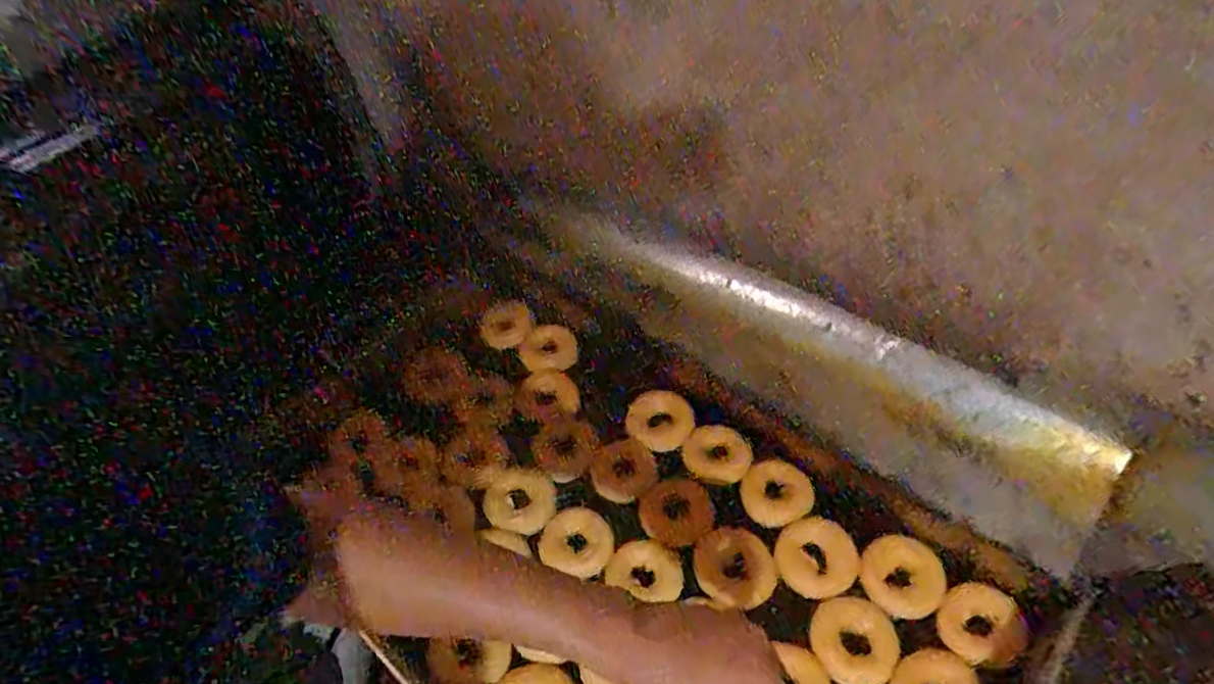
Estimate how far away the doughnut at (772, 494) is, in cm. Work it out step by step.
Endpoints: (740, 493), (814, 493)
Real size ~ 9.3 cm
Size in the image = 814 - 740 = 74 px
Focal length ~ 660 px
Distance from the camera = focal length * real size / size in the image = 660 * 9.3 / 74 = 82.9 cm
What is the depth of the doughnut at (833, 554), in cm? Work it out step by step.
Endpoints: (774, 557), (859, 557)
Real size ~ 10.0 cm
Size in the image = 859 - 774 = 85 px
Distance from the camera = focal length * real size / size in the image = 660 * 10.0 / 85 = 77.6 cm
